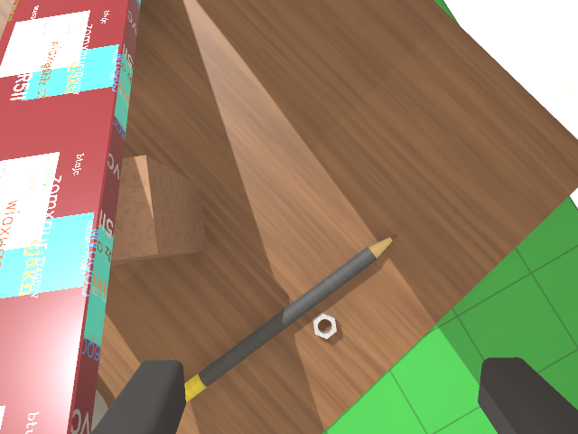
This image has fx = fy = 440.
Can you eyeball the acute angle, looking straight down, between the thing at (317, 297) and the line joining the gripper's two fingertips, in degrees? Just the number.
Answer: 36
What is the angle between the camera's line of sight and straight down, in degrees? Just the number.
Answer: 5
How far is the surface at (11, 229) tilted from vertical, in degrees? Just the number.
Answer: 63
